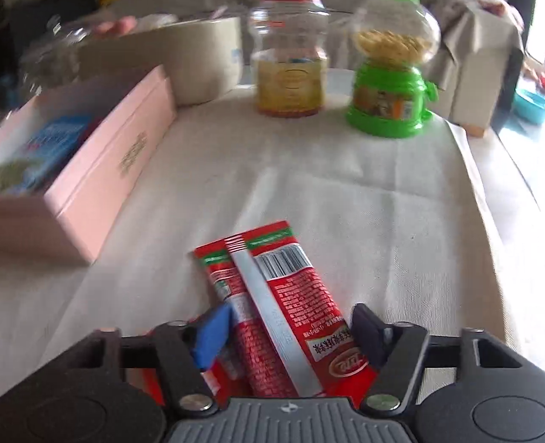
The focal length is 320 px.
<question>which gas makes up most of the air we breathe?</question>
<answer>nitrogen</answer>
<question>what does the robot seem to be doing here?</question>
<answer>picking up a red packet</answer>
<question>Pick the farther one: the spot at 368,194 or the spot at 540,283. Reply in plain English.</question>
<answer>Depth comparison of the spot at 368,194 and the spot at 540,283: the farther is the spot at 540,283.</answer>
<question>Taking the spot at 231,260 as the closer one, how much farther is the spot at 539,265? Roughly is fine. Reply in plain English.</question>
<answer>The additional distance from the camera to the spot at 539,265, beyond the spot at 231,260, is 61 centimeters.</answer>
<question>Give me the depth of the point located at 291,47. Roughly is fine. Reply in plain English.</question>
<answer>The camera sees the point located at 291,47 at a depth of 29 centimeters.</answer>
<question>Assess if the green candy dispenser located at 392,65 is at a larger distance from the camera than the spot at 523,183. (yes/no)</question>
<answer>No</answer>
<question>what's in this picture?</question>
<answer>a gripper is reaching toward a shiny red packet on a table with a pale cover, with a pinkish box and some blurry containers further back.</answer>
